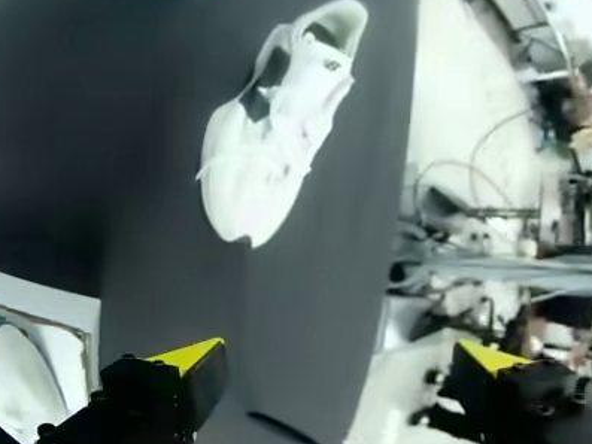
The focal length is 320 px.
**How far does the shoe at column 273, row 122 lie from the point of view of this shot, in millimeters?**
269 mm

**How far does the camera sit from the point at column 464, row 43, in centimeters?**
206.4 cm

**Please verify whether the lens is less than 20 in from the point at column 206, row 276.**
yes

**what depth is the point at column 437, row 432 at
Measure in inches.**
76.6 in

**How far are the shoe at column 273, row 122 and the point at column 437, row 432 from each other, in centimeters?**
270.8 cm

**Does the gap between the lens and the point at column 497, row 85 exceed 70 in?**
yes

